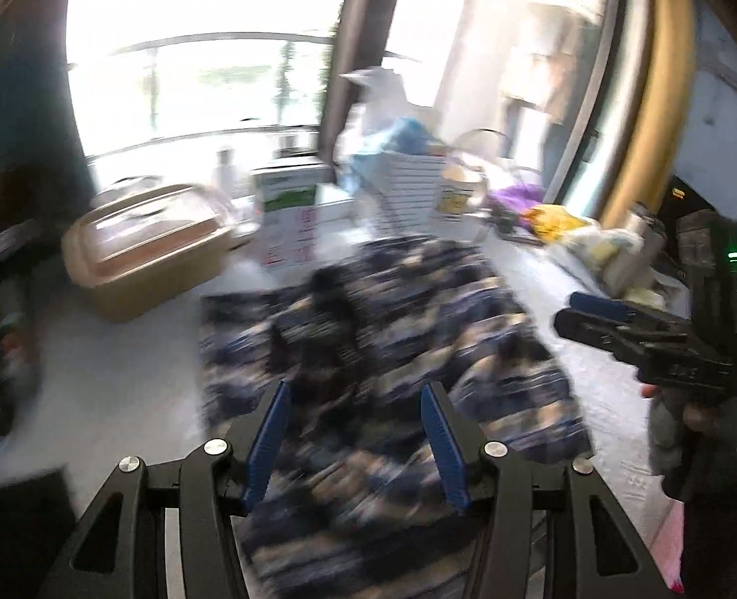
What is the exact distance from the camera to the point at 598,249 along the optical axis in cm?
38.0

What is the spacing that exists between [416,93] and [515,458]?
2417mm

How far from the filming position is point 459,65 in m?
1.63

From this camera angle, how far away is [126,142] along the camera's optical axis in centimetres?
117.8

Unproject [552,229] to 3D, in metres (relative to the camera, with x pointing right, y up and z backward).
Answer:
(0.312, 0.121, -0.444)

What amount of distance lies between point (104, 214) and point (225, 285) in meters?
0.15

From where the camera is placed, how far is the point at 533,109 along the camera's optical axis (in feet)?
4.63

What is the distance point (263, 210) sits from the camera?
0.26m

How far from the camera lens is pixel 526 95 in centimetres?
131.1

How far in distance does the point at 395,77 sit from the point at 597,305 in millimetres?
382

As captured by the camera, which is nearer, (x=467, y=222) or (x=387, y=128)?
(x=387, y=128)

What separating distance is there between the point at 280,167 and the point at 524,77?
1837 mm

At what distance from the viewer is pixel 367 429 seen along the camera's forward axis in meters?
0.18

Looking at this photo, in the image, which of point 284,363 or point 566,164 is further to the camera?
point 566,164

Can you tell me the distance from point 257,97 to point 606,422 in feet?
6.65

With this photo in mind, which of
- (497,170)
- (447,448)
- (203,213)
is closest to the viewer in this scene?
(447,448)

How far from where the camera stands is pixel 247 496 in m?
0.06

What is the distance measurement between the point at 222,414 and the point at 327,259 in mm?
207

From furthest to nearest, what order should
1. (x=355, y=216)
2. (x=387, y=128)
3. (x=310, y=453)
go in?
(x=355, y=216), (x=387, y=128), (x=310, y=453)

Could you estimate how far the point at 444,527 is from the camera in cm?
14.5

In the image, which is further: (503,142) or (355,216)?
(503,142)

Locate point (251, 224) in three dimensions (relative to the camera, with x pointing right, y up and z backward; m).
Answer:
(-0.112, 0.073, -0.275)

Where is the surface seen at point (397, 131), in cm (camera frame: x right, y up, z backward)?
(3.4, 18.8, -30.7)
